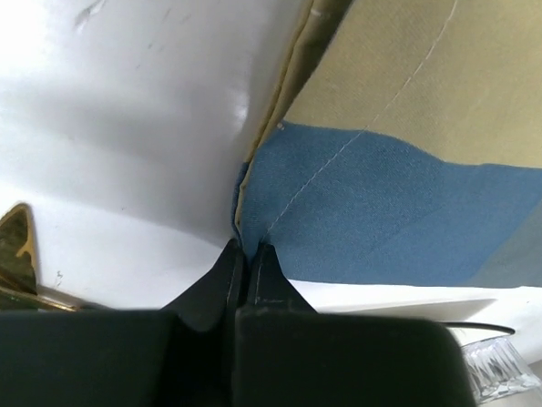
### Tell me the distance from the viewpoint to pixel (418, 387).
3.0 cm.

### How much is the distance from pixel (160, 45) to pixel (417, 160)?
9.3 cm.

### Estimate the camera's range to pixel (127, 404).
3.0 cm.

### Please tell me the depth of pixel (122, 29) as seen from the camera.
7.6 cm.

